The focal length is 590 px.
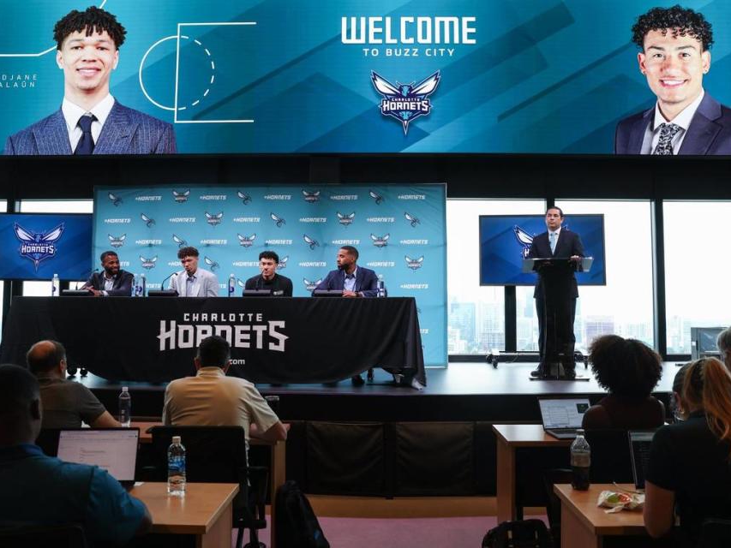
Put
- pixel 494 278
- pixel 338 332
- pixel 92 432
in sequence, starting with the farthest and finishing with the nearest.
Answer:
pixel 494 278 > pixel 338 332 > pixel 92 432

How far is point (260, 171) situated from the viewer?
7.78 m

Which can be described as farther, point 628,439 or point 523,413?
point 523,413

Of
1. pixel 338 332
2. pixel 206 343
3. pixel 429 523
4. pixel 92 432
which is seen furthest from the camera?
pixel 338 332

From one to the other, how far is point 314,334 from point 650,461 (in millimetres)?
3274

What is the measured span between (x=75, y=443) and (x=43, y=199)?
6.93 metres

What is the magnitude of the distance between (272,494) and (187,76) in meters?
5.56

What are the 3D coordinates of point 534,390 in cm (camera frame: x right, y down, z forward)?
(133, 92, 465)

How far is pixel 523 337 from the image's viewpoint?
25.2ft

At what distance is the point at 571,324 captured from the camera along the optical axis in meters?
5.54

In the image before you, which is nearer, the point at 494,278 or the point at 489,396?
the point at 489,396

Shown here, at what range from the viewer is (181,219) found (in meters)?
7.35

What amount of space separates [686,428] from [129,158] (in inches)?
298

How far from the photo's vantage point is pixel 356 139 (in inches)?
277

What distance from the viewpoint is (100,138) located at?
24.1 ft

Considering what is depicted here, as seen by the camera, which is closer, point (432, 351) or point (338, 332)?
point (338, 332)

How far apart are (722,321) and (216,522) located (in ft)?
24.9

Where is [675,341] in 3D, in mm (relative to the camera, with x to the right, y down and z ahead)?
(4018, 871, 7576)

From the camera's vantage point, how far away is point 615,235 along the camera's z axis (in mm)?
7741

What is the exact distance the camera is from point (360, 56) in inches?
278

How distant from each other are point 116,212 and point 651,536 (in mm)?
7107

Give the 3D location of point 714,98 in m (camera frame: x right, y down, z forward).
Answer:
(4.14, -2.08, 6.93)

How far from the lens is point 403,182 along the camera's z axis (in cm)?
734
